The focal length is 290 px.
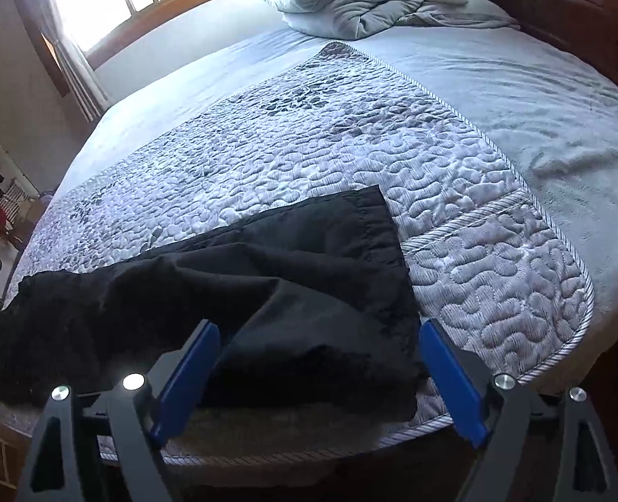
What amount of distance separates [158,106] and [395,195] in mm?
1068

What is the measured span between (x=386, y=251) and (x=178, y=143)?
1.903ft

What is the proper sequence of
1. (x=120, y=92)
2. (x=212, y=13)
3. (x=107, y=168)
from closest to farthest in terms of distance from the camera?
(x=107, y=168), (x=212, y=13), (x=120, y=92)

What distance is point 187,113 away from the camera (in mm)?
753

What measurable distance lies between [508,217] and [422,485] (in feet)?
0.861

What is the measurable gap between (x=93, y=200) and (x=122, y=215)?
0.250 meters

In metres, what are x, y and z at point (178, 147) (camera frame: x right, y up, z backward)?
(-0.306, 0.238, -0.591)

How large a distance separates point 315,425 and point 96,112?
2.413 m

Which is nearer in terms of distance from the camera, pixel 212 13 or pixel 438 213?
pixel 438 213

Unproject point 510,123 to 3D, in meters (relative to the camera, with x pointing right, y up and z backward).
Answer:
(0.291, 0.186, -0.313)

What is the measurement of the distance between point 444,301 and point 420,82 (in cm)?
42.2

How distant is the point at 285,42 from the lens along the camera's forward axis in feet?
3.030

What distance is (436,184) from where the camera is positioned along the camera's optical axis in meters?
0.286

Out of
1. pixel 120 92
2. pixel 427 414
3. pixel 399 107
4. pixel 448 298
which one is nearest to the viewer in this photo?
pixel 427 414

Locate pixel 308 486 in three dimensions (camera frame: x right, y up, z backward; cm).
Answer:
(-0.3, -19.6, -18.1)

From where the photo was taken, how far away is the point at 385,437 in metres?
0.176

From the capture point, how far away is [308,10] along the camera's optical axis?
2.386 feet

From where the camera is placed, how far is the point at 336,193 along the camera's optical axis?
0.321 m

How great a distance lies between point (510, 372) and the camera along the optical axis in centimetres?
16.9

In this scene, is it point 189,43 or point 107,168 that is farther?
point 189,43

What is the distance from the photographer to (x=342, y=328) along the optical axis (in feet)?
0.643

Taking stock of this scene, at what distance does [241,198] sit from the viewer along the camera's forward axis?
372 millimetres

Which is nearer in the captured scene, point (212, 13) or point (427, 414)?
point (427, 414)
